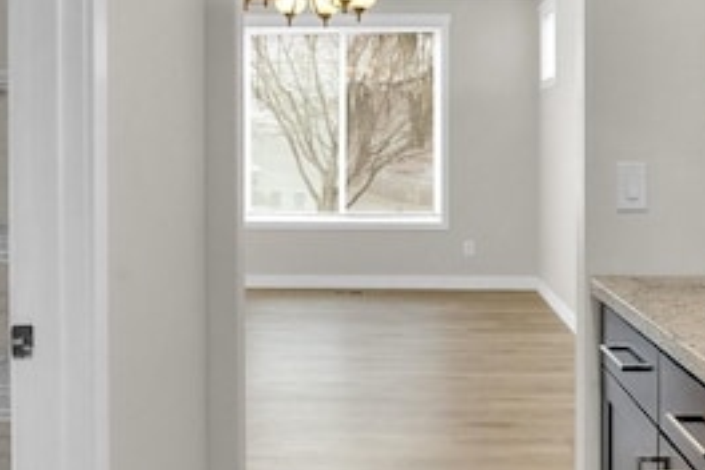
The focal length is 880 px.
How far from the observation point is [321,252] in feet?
25.3

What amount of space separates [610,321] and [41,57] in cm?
143

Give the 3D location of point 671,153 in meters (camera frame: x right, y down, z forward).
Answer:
(0.82, -0.21, 2.21)

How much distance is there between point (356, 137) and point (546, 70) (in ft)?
5.84

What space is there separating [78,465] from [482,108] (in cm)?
632

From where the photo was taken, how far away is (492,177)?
296 inches

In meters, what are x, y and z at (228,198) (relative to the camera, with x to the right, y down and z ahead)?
(-0.32, -0.10, 2.34)

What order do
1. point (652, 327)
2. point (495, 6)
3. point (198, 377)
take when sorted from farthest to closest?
point (495, 6) → point (198, 377) → point (652, 327)

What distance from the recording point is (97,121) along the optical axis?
1.49 meters

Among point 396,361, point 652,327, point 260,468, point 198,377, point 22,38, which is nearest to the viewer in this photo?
point 22,38

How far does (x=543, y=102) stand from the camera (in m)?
7.15

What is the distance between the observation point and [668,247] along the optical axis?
2.23 meters

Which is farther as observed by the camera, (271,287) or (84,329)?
(271,287)

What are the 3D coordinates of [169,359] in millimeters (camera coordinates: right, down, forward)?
(-400, 266, 2021)

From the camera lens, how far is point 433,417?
4.06 meters

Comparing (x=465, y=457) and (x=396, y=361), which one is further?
(x=396, y=361)

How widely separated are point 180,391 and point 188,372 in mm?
81

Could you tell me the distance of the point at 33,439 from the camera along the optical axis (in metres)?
1.52

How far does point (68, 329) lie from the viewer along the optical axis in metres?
1.50

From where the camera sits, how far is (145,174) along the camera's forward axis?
1.80 meters

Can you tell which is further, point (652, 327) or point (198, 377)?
point (198, 377)

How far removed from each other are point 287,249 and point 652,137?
5692 mm

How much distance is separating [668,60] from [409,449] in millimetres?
2050
